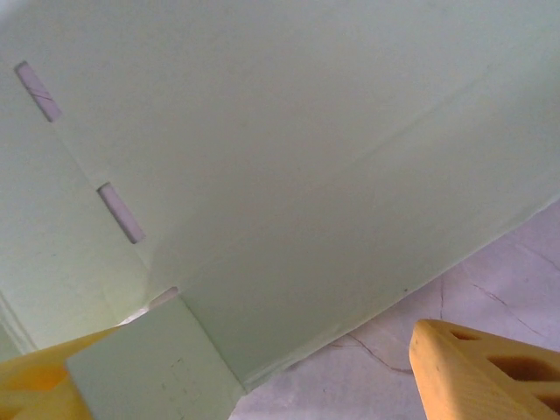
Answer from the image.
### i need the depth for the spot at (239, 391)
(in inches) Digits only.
4.0

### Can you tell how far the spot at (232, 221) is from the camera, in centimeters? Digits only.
10.0

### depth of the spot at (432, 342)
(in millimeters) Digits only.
81

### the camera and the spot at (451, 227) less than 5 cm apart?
No.

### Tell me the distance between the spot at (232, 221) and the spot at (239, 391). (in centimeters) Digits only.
5.0

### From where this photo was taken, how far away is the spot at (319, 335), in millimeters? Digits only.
102

